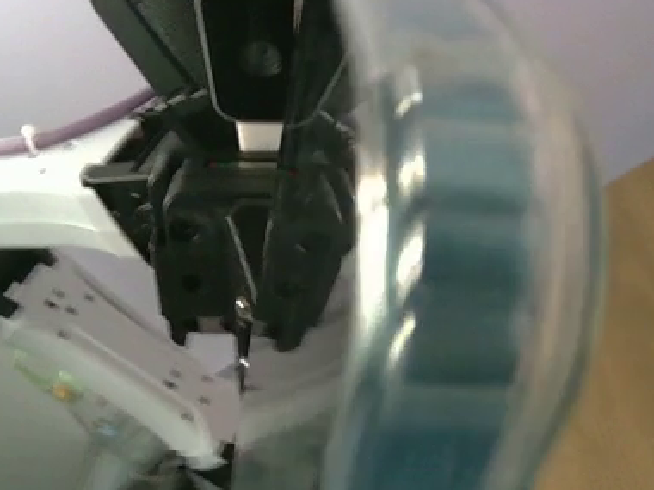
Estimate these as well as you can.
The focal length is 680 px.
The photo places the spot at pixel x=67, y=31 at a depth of 68 cm.
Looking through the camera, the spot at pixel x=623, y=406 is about 49 cm away.
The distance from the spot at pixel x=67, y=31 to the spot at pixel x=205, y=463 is 46 cm.
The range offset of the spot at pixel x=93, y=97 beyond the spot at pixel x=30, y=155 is 36 cm.
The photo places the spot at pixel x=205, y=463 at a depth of 51 cm.
